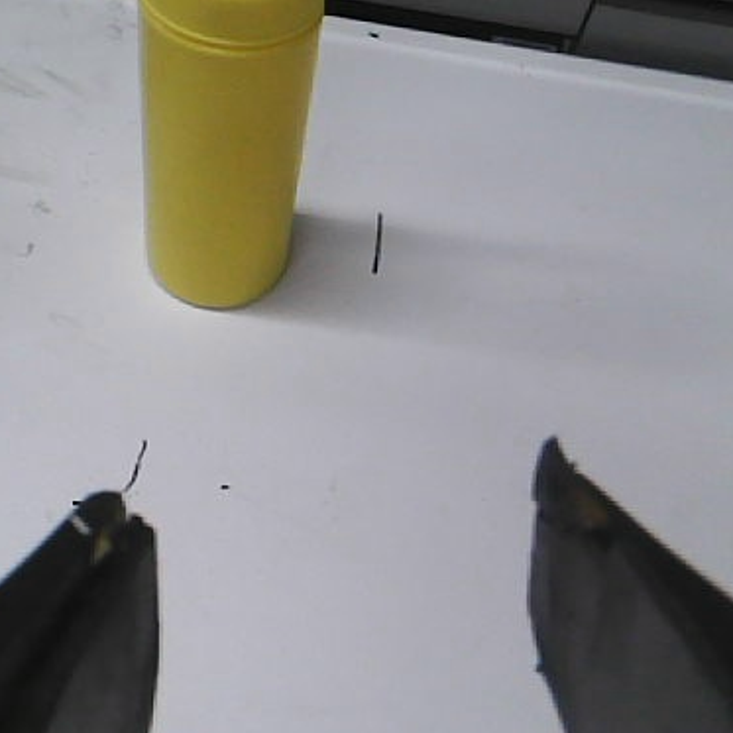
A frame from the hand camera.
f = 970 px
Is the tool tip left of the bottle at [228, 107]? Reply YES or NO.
NO

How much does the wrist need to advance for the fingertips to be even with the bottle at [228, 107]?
223mm

